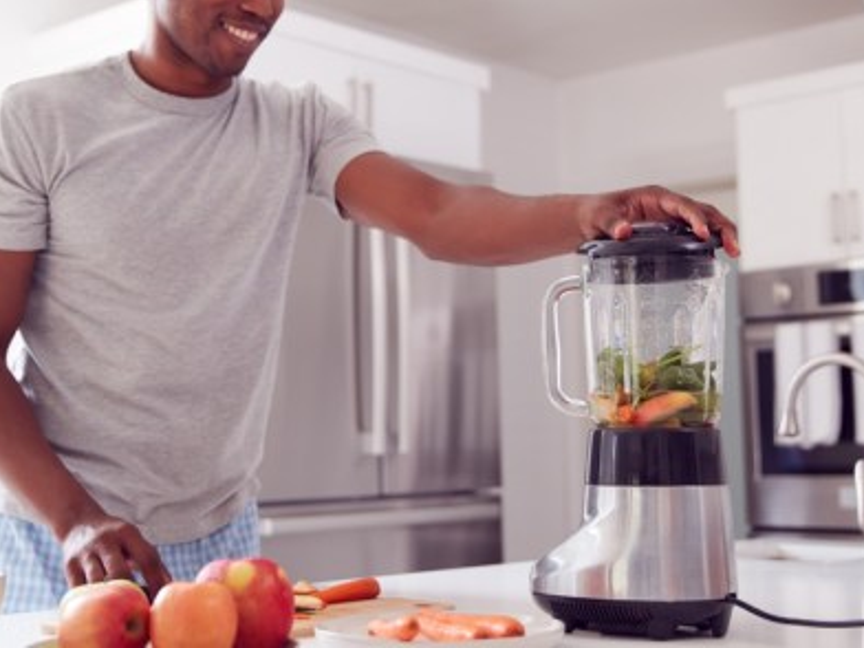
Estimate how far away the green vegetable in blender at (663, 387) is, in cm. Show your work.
Opposite edges: (593, 390), (718, 387)
Real size ~ 11.5 cm
Size in pixels = sqrt((718 - 593)**2 + (390 - 387)**2) = 125 px
Focal length ~ 1370 px
Distance = focal length * real size / size in pixels = 1370 * 11.5 / 125 = 126.0 cm
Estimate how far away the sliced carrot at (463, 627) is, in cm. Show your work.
Opposite edges: (417, 624), (525, 629)
Real size ~ 8.1 cm
Size in pixels = sqrt((525 - 417)**2 + (629 - 624)**2) = 108 px
Distance = focal length * real size / size in pixels = 1370 * 8.1 / 108 = 102.8 cm
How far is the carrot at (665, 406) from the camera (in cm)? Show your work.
Opposite edges: (634, 419), (696, 398)
Real size ~ 5.9 cm
Size in pixels = sqrt((696 - 634)**2 + (419 - 398)**2) = 65 px
Distance = focal length * real size / size in pixels = 1370 * 5.9 / 65 = 124.4 cm
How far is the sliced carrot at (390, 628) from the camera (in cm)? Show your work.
Opposite edges: (368, 631), (418, 627)
Real size ~ 3.8 cm
Size in pixels = sqrt((418 - 368)**2 + (631 - 627)**2) = 50 px
Distance = focal length * real size / size in pixels = 1370 * 3.8 / 50 = 104.1 cm
